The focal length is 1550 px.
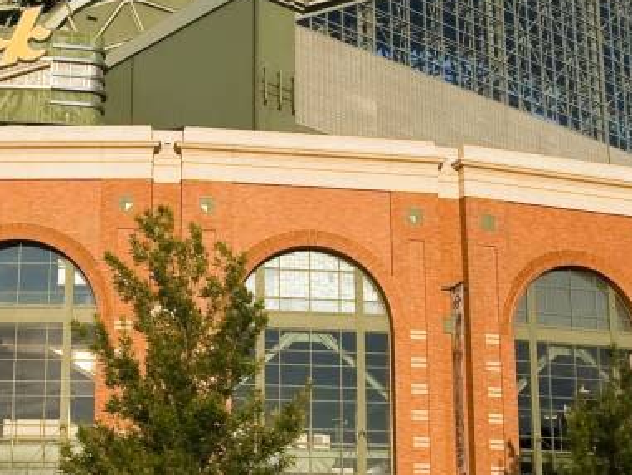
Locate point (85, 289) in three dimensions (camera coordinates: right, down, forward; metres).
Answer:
(-7.60, 1.73, 50.61)

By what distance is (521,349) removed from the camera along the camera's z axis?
5387 cm

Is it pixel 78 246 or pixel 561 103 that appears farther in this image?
pixel 561 103

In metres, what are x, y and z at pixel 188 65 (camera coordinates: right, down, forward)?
(-4.96, -6.67, 59.65)

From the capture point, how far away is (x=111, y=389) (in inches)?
1933

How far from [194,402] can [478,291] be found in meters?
16.4

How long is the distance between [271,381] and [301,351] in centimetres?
142

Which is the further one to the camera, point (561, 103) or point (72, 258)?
point (561, 103)

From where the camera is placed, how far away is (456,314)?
172 feet

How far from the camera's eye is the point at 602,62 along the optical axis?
77.2 m

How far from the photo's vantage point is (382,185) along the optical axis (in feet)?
174

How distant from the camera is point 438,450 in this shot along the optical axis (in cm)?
5109

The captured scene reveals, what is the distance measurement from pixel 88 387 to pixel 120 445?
11.1 meters

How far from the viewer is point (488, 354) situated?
5238 cm

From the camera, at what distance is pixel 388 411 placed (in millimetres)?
51508

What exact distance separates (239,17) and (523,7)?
1957 centimetres

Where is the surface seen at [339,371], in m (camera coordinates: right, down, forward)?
(0.74, 4.40, 51.45)

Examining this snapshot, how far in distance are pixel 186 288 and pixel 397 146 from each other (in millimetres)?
14451

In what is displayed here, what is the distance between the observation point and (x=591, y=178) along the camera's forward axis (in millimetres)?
55663

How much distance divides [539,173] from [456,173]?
2.98 meters
